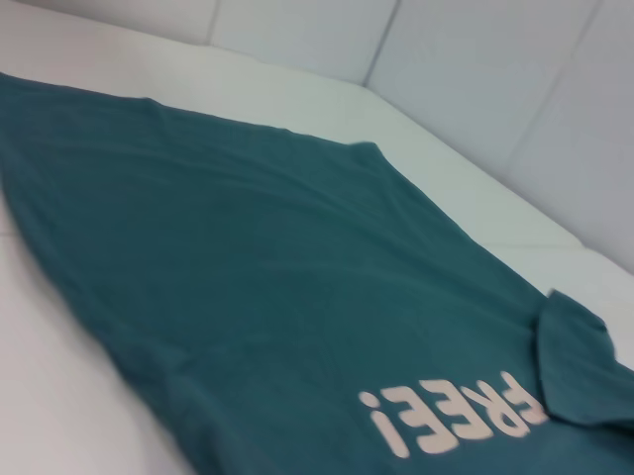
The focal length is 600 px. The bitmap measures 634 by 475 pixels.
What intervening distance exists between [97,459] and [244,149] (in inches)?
18.23

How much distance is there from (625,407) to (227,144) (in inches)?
18.84

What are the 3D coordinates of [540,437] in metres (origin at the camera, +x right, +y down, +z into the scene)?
(0.166, 0.142, 0.440)

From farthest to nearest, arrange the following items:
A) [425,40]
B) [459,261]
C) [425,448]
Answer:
[425,40] > [459,261] > [425,448]

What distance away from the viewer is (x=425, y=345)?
1.587ft

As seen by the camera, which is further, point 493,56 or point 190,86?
point 493,56

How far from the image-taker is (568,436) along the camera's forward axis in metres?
0.456

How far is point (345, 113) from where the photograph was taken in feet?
3.436

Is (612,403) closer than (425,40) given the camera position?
Yes

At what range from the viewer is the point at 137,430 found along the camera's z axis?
1.016 feet

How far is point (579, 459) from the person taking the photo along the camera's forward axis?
0.436m

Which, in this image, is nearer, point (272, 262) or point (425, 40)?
point (272, 262)

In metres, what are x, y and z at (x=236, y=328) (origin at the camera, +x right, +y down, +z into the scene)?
(-0.050, 0.058, 0.407)

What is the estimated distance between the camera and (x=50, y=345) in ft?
1.099

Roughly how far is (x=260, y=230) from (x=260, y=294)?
104 mm

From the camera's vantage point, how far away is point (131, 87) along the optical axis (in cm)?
73.4

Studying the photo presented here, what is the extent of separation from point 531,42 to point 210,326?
863mm

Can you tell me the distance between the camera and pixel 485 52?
3.586 ft

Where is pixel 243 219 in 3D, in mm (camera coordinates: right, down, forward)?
(-62, -21, 549)

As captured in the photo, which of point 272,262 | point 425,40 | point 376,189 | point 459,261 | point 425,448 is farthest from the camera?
point 425,40

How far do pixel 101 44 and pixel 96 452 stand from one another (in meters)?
0.690

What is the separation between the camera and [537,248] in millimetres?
825

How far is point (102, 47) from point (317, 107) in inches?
13.72
